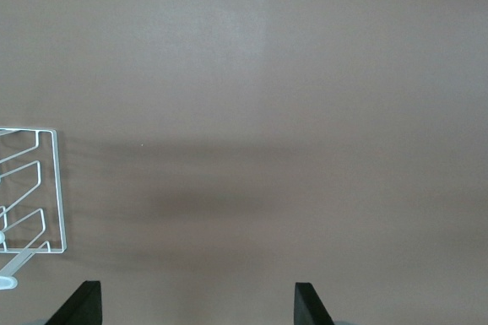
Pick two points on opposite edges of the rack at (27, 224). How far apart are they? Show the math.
Actual size ≈ 26.2 cm
Edges: (6, 127), (6, 289)
Size in the image = 289 - 127 = 162 px
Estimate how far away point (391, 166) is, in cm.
58.9
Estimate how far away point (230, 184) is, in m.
0.587
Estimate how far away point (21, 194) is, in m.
0.582
